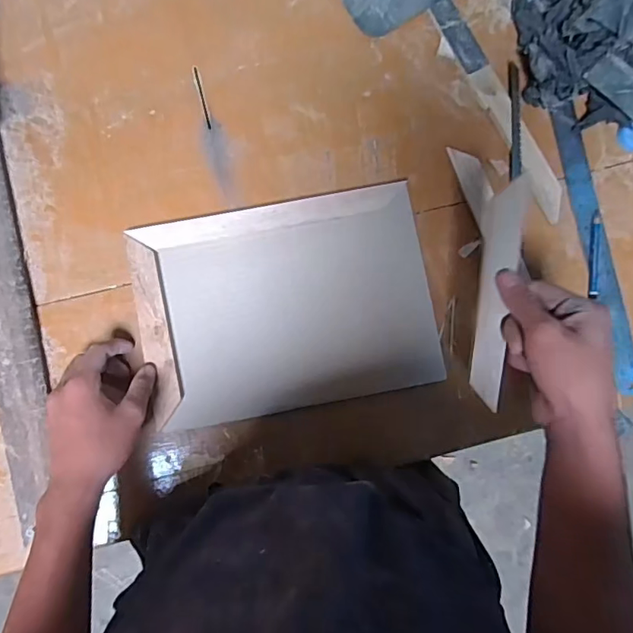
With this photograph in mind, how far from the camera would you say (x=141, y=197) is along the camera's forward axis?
51.6 centimetres

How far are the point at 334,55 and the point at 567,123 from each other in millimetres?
259

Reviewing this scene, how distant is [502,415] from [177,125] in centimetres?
45.1

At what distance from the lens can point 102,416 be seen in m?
0.421

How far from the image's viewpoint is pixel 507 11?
1.829ft

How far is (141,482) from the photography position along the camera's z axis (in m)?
0.490

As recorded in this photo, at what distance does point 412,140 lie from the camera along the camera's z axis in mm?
540

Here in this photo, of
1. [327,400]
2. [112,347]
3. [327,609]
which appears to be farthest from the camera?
[327,400]

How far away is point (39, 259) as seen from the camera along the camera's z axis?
50.1cm

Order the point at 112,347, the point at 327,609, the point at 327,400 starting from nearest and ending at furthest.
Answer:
the point at 327,609
the point at 112,347
the point at 327,400

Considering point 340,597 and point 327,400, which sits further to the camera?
point 327,400

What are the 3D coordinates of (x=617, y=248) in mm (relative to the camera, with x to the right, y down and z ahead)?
(318, -73, 562)

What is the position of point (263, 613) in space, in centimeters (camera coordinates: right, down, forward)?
(-2.7, 14.5, 25.0)

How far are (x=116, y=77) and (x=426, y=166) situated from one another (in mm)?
338

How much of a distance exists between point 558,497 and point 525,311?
0.454 ft

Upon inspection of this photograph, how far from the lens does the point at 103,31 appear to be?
0.516 meters

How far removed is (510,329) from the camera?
1.399ft

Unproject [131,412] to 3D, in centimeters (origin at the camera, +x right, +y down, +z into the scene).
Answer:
(-16.1, 8.3, 43.2)

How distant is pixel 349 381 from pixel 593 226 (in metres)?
0.304

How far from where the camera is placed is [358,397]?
20.95 inches

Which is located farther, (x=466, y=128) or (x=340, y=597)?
(x=466, y=128)

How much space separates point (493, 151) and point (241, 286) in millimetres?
304

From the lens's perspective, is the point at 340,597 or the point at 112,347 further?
the point at 112,347
